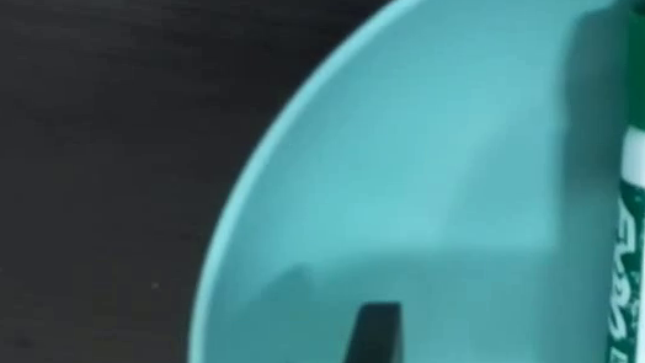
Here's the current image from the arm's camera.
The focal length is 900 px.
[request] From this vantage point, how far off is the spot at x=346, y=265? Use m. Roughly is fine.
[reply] 0.18 meters
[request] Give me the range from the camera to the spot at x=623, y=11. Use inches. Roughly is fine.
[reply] 6 inches
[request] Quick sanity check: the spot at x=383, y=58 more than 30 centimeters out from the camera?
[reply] no
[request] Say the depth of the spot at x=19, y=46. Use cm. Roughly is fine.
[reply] 20 centimeters
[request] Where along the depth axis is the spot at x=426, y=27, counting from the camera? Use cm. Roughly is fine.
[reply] 15 centimeters
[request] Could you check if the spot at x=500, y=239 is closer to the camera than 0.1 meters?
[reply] no
